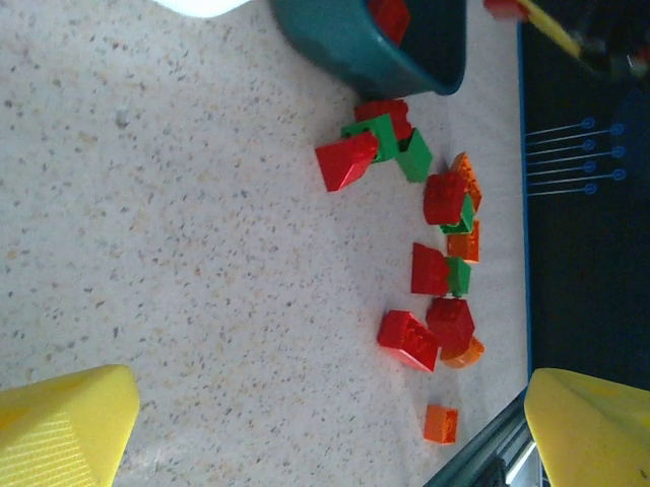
> What lateral offset separates the red brick at pixel (391, 16) from the gripper's fingertips, in m? Count right as positive.
+0.044
> Tell me the end-effector-frame translation to the dark teal tray at pixel (336, 46). (Unit: m) Count right and down and forward as positive.
+0.002, -0.071, +0.198
> vertical offset of the red brick at pixel (391, 16) from the tool axis in the gripper's own frame, in m? Positive means down.
-0.091
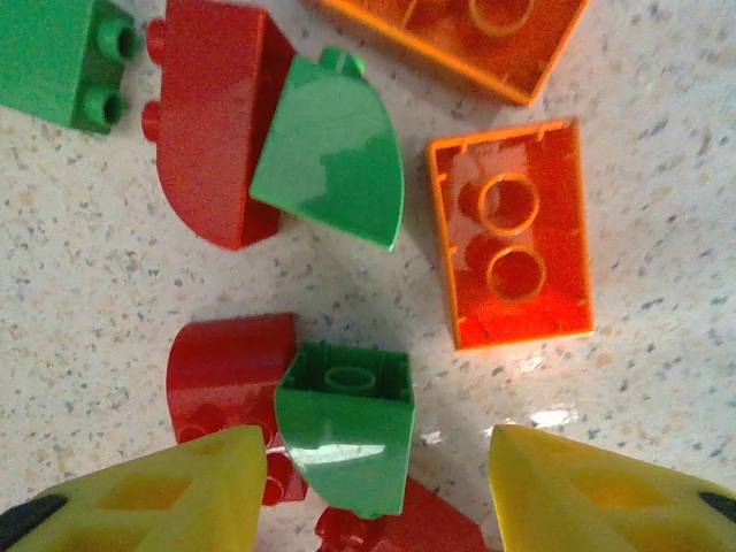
> What lateral offset separates the green brick from the gripper's fingertips, in m? Count right as positive.
-0.007
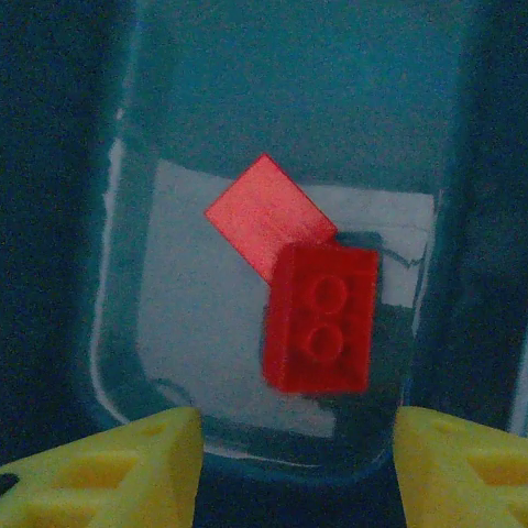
> What lateral offset separates the dark teal tray at pixel (25, 220) from the gripper's fingertips, in m? Positive means right.
-0.092
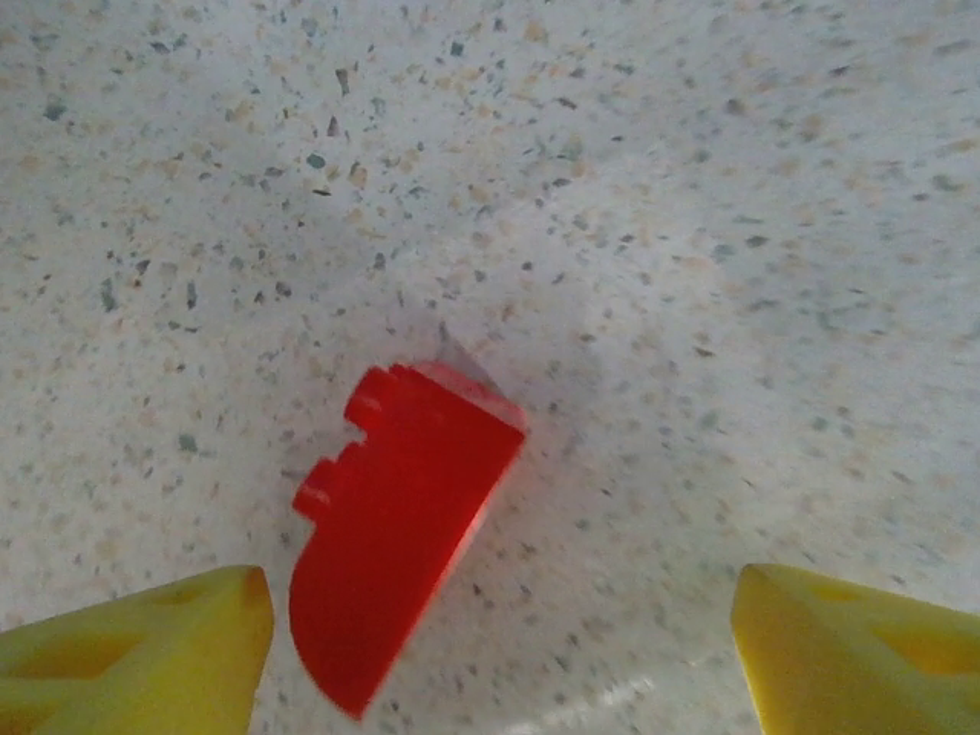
> What lateral offset separates the single red lego from the gripper's fingertips, in m? Positive means right.
-0.014
